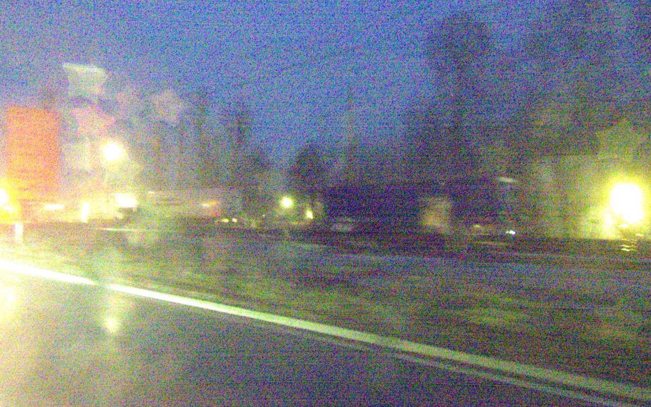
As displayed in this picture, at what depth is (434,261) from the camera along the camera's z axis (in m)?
9.75

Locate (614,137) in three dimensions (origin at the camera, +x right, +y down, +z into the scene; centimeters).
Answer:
(2362, -519, 3873)

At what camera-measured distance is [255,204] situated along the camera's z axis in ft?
182

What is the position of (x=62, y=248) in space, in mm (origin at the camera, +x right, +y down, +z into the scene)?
(-8485, 1404, 14482)

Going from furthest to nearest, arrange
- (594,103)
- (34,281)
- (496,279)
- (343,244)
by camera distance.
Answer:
(594,103), (343,244), (34,281), (496,279)

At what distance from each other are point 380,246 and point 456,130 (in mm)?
32739

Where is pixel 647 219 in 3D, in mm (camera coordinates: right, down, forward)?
(21430, 1053, 31571)

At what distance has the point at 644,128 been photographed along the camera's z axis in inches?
1292

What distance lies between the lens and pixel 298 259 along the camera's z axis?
10706 millimetres

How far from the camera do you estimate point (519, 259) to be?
374 inches

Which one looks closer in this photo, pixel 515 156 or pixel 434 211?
pixel 434 211

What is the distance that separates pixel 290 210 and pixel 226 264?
5236 centimetres

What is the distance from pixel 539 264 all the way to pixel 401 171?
121ft

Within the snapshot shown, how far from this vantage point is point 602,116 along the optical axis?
39.4 m

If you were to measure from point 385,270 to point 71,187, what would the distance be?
14560mm

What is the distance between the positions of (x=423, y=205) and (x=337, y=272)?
79.3 ft

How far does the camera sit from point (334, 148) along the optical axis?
61.5m

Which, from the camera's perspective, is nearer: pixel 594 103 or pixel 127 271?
pixel 127 271

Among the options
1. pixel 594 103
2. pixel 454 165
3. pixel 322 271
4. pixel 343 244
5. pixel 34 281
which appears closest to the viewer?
pixel 322 271

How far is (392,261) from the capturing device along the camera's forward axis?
10.1 m

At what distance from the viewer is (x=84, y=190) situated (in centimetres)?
1818

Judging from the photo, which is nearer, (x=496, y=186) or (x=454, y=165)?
(x=496, y=186)

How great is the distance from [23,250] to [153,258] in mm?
6332
